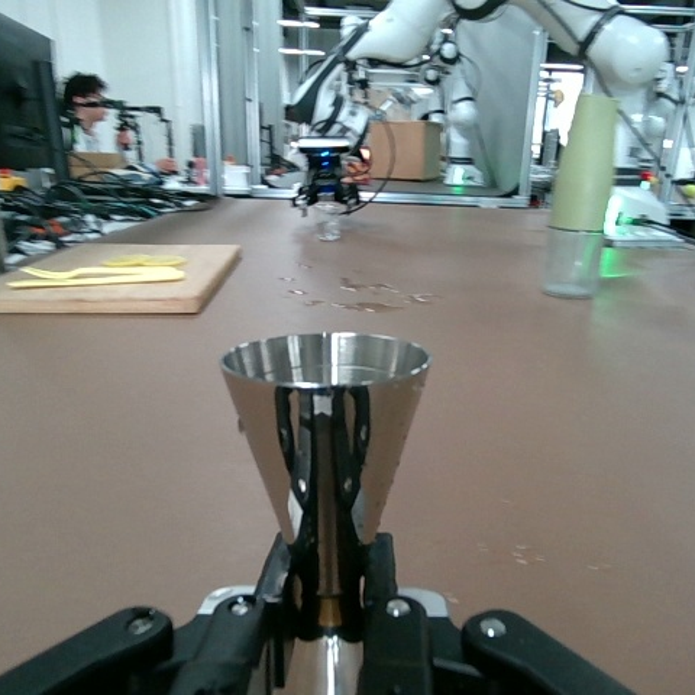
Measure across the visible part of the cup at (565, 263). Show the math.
Real size: about 6.4 cm
Opposite edges: (544, 261), (598, 266)
Apparent size = sqrt((598 - 544)^2 + (266 - 261)^2) = 54 px
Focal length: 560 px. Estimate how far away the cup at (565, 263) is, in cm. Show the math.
Distance from the camera = focal length * real size / apparent size = 560 * 6.4 / 54 = 66.4 cm
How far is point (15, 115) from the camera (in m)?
1.231
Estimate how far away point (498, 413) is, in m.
0.380
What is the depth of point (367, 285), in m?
0.728
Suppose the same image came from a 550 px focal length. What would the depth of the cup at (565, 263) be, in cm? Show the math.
Distance from the camera = focal length * real size / apparent size = 550 * 6.4 / 54 = 65.2 cm
